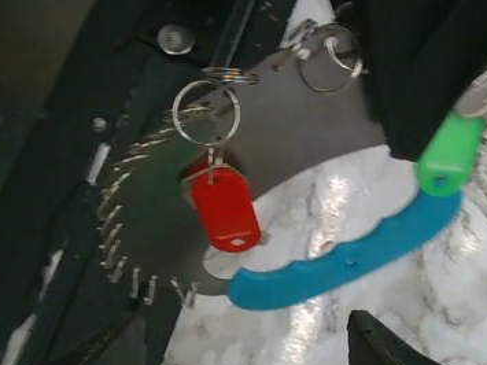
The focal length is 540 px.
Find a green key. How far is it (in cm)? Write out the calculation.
Pixel: (452, 152)
Opposite edges: (435, 197), (461, 117)
Span in pixels = √((461 − 435)² + (197 − 117)²) = 84 px
True span ≈ 3.2 cm
Distance from the camera = focal length × true span ÷ span in pixels = 540 × 3.2 ÷ 84 = 20.6 cm
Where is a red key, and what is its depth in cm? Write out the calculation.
Pixel: (222, 207)
Opposite edges: (197, 216), (251, 198)
Span in pixels = √((251 − 197)² + (216 − 198)²) = 57 px
True span ≈ 2.2 cm
Distance from the camera = focal length × true span ÷ span in pixels = 540 × 2.2 ÷ 57 = 20.8 cm
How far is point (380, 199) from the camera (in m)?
0.459
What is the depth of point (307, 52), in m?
0.176
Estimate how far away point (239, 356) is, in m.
0.408
